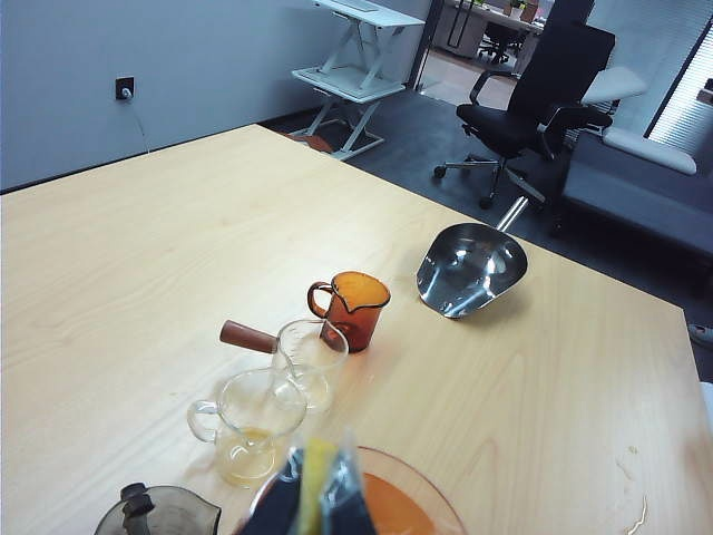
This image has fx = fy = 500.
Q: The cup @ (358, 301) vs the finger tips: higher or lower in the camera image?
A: In the camera image, the cup @ (358, 301) appears higher than the finger tips.
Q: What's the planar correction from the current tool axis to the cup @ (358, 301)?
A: Shift 1 mm left and 177 mm down.
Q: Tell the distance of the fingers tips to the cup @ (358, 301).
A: Looks like 379 mm.
